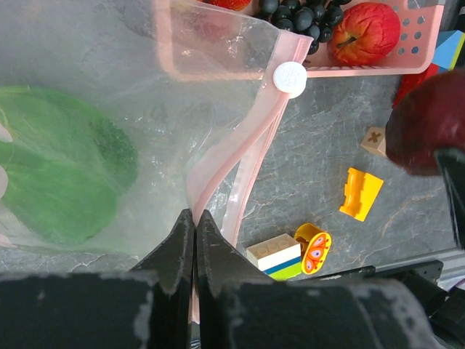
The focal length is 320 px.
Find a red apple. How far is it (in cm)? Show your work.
Pixel: (368, 33)
Edges: (333, 33), (399, 33)
Span in the image = 399 − 333 = 66 px
True span ≈ 6.6 cm
Distance = focal length × true span ÷ span in the image = 320 × 6.6 ÷ 66 = 32.0 cm
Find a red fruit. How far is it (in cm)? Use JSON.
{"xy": [448, 114], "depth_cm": 20.7}
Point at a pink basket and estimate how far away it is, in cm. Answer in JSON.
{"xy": [407, 59], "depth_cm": 33.9}
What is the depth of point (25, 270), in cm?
32.3
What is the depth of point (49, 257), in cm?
32.7
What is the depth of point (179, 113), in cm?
31.8
